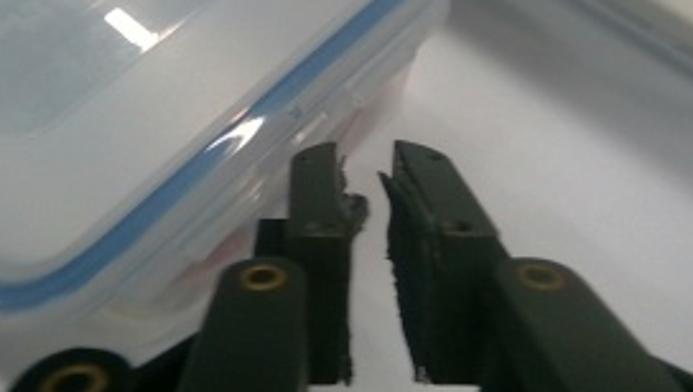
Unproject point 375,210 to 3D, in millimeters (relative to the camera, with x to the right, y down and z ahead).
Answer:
(8, 4, 162)

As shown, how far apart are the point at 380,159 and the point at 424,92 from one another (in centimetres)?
2.8

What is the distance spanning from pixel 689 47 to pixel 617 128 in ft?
0.116

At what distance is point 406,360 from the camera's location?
0.484 ft

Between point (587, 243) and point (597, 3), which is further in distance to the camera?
point (597, 3)

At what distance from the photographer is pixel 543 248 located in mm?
160

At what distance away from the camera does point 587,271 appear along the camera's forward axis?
15.7 centimetres

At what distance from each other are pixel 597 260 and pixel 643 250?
1.4 centimetres

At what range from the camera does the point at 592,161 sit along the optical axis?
0.170 m

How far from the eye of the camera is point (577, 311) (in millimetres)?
67

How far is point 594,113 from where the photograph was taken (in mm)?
176

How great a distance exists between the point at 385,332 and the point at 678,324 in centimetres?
7.7

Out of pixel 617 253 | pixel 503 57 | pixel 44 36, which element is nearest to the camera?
pixel 44 36

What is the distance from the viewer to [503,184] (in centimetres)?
16.7

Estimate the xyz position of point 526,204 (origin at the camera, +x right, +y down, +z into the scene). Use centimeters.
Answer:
(5.2, 0.2, 16.5)

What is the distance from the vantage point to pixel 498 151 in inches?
6.72

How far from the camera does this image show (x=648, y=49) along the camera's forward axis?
0.609 feet

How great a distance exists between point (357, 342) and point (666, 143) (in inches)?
4.40

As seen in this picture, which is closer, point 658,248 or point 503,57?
point 658,248

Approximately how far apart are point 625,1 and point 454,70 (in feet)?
0.194

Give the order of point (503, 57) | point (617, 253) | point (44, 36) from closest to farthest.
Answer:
point (44, 36) → point (617, 253) → point (503, 57)

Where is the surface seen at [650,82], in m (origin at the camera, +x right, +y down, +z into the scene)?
(0.098, -0.037, 0.181)

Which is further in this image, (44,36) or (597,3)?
(597,3)
